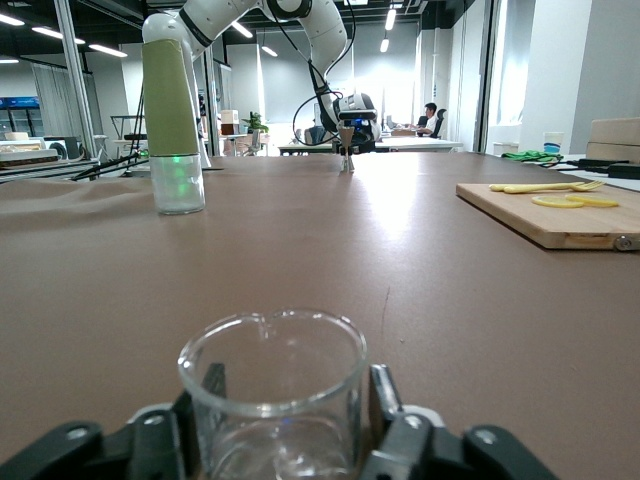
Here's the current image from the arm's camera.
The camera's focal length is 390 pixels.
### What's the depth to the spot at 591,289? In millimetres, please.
About 277 millimetres.

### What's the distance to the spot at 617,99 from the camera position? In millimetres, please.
Approximately 2547 millimetres.

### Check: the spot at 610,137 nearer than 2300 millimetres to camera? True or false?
True

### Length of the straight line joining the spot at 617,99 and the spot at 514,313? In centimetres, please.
Close to 310.8 centimetres.

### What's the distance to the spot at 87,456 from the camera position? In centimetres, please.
Its depth is about 9.8 centimetres.

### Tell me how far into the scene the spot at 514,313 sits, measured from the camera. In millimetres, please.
Somewhere near 244 millimetres.

